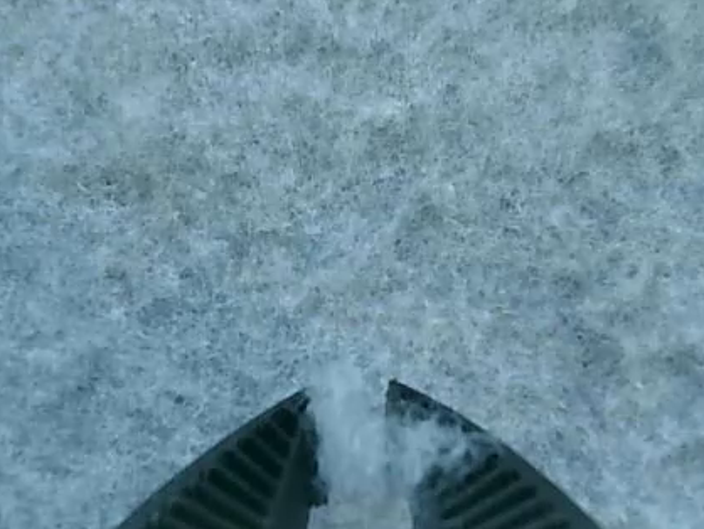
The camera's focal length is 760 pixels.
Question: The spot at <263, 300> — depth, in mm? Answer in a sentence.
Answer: From the lens, the spot at <263, 300> is about 138 mm away.

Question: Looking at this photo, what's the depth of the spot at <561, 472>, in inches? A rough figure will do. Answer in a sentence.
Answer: Looking through the camera, the spot at <561, 472> is about 5 in away.

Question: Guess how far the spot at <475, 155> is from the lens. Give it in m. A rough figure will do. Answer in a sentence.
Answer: The spot at <475, 155> appears at a camera distance of 0.14 m.

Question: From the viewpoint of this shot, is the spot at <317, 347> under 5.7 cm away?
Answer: No.

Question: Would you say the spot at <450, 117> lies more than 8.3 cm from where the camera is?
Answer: Yes.

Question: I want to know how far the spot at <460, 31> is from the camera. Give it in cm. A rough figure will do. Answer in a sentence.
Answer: From the lens, the spot at <460, 31> is about 14 cm away.

